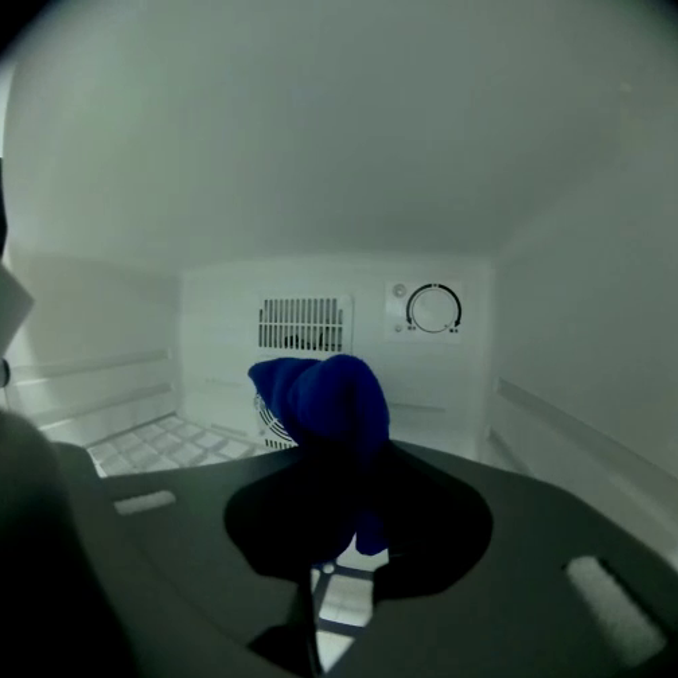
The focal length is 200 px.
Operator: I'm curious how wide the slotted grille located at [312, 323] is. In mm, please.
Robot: 48 millimetres
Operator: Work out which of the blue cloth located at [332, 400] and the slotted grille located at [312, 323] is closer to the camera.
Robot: Going with the blue cloth.
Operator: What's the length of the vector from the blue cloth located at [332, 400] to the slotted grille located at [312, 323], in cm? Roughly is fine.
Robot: approx 10 centimetres
